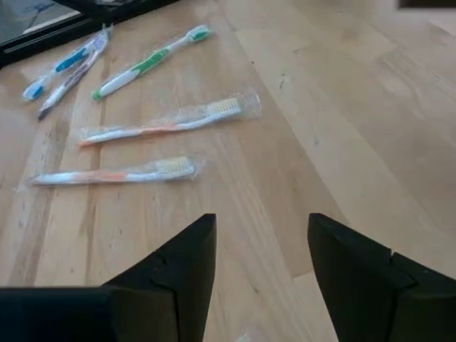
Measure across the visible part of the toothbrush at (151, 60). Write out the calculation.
Real size ≈ 18.2 cm
Edge pixels: (92, 95), (208, 28)
Size in the image = √((208 − 92)² + (95 − 28)²) = 134 px
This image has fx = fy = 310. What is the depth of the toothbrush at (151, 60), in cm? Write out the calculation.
Distance from the camera = focal length × real size / size in the image = 310 × 18.2 / 134 = 42.1 cm
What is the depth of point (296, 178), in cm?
23.7
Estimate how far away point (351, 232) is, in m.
0.088
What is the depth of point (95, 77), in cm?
44.4
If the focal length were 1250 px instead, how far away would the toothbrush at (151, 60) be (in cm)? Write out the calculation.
Distance from the camera = focal length × real size / size in the image = 1250 × 18.2 / 134 = 169.8 cm
